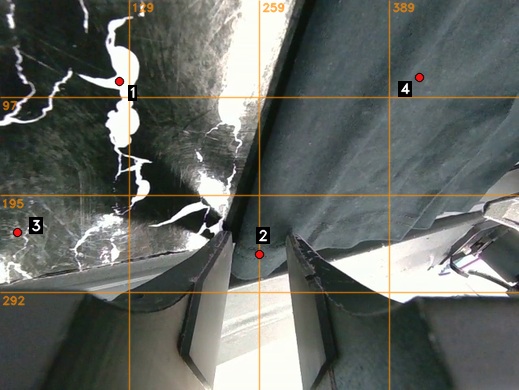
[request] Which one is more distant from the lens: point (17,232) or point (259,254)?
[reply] point (259,254)
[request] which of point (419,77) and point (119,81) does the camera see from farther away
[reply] point (419,77)
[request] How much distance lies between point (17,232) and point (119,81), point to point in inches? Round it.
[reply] 2
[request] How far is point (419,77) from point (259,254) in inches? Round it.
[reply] 4
